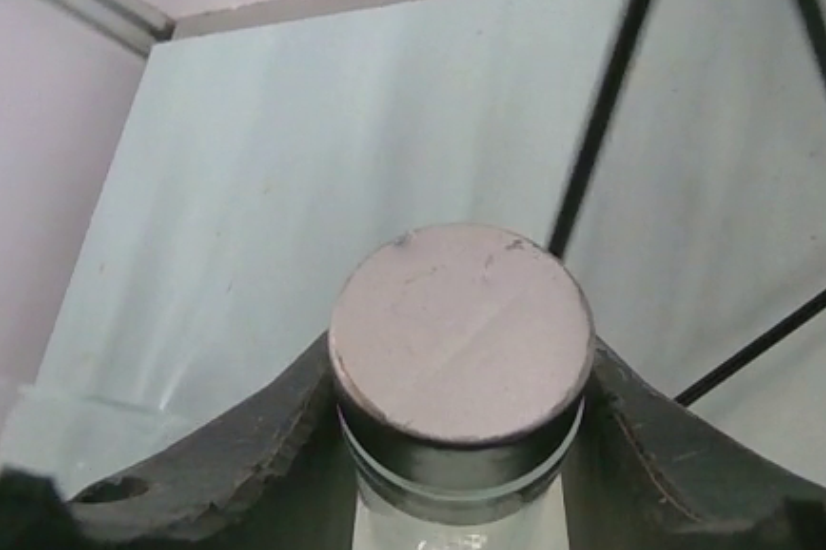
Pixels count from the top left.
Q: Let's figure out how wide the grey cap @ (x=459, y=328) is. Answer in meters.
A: 0.034 m
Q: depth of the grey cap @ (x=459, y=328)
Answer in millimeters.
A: 108 mm
